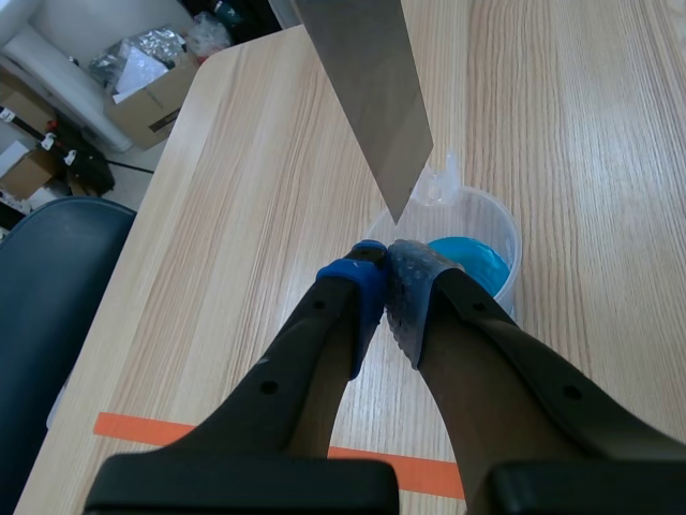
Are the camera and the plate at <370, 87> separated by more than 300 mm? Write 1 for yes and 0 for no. 0
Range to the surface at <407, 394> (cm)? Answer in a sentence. From the viewpoint of this photo, the surface at <407, 394> is 29.3 cm away.
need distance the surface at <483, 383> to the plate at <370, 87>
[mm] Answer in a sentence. The segment joining the surface at <483, 383> and the plate at <370, 87> has a length of 96 mm.
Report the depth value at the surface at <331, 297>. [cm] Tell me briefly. The surface at <331, 297> is at a depth of 9.4 cm.
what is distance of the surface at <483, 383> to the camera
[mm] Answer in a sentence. In this image, the depth of the surface at <483, 383> is roughly 81 mm.
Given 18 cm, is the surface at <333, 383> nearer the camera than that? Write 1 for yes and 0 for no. 1
